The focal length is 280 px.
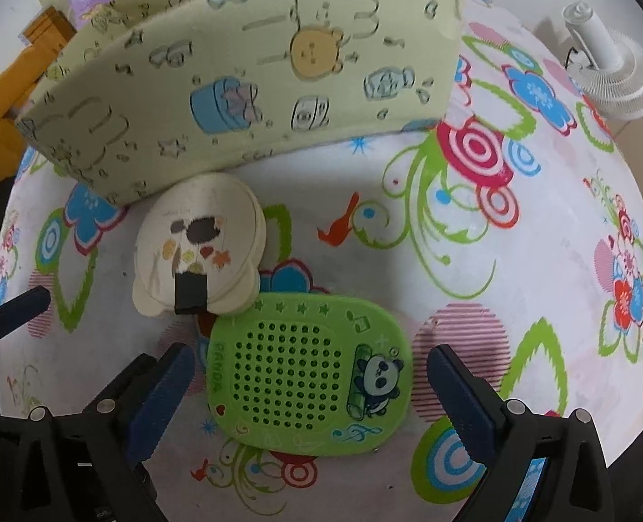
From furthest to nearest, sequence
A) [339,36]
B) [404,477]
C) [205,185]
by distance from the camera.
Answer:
[205,185] → [404,477] → [339,36]

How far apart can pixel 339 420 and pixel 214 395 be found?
5.6 centimetres

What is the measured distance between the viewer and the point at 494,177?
0.137m

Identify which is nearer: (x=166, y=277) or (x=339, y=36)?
(x=339, y=36)

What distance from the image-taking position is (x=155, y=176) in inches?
4.85

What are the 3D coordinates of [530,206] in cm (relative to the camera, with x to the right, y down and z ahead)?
(12.6, -3.3, 13.1)

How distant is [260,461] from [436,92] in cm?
19.4

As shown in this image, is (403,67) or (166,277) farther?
(166,277)

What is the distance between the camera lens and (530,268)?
0.122m

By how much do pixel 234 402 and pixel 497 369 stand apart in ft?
0.412

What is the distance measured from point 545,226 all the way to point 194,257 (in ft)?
0.634

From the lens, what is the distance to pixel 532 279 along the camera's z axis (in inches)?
4.75

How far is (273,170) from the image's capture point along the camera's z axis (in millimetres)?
143

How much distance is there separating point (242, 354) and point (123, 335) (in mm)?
78

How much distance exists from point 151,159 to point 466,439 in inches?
6.77

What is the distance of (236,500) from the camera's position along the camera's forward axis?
0.099 m

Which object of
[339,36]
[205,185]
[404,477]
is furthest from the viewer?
[205,185]

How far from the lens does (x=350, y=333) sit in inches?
4.43

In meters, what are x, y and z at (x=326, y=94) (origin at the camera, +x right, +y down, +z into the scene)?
(0.003, -0.070, 0.102)

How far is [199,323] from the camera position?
12.5 cm

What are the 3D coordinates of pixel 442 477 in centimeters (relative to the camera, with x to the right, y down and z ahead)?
(6.1, 10.6, 9.8)

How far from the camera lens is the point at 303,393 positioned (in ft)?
0.359

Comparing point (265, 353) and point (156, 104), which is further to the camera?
point (265, 353)
